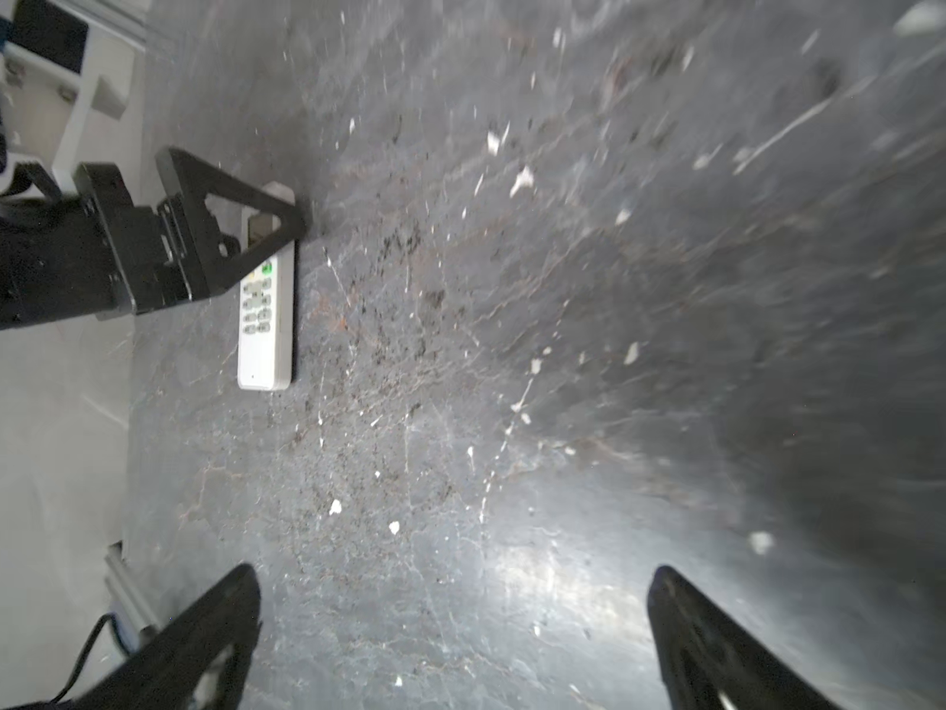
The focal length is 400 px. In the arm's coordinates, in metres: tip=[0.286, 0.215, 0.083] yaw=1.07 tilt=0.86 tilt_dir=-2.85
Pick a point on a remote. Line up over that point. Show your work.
Remote: pixel (266, 320)
Going straight down, the gripper lands at: (572, 513)
Gap right in the picture: about -0.205 m
Gap up in the picture: about 0.089 m
Picture right, in the arm's axes = (cos(yaw), sin(yaw)) = (cos(1.07), sin(1.07)) = (0.480, 0.877)
Picture up, in the arm's axes = (-sin(yaw), cos(yaw)) = (-0.877, 0.480)
Move = gap right * picture right + gap up * picture up = -0.205 * (0.480, 0.877) + 0.089 * (-0.877, 0.480) = (-0.176, -0.137) m
Target = tip + move = (0.286, 0.215) + (-0.176, -0.137) = (0.110, 0.078) m
Distance to move = sqrt((-0.176)^2 + (-0.137)^2) = 0.223 m
Lined up before moving (within 0.02 m)? 0.223 >= 0.02, so no
